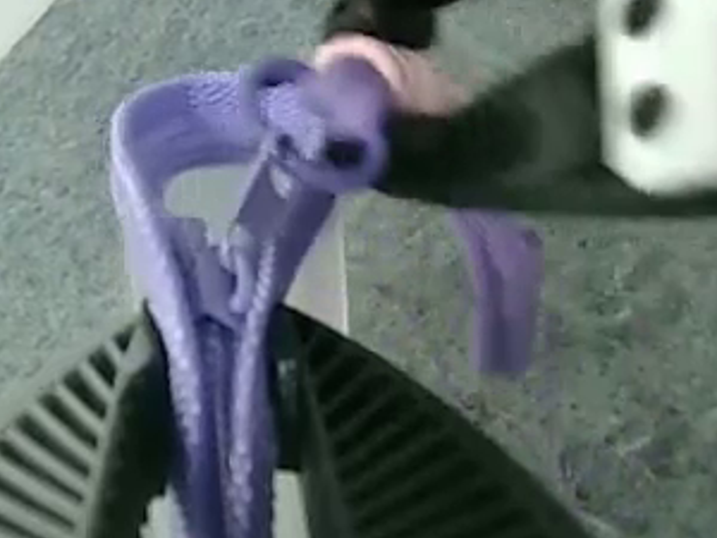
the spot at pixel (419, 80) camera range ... 17.5 cm
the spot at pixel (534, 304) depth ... 33.3 cm
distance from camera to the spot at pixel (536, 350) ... 32.9 cm
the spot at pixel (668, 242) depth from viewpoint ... 32.6 cm
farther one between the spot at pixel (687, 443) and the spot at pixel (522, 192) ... the spot at pixel (687, 443)
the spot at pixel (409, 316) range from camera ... 35.2 cm
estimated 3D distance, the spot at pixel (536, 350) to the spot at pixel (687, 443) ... 5.0 cm
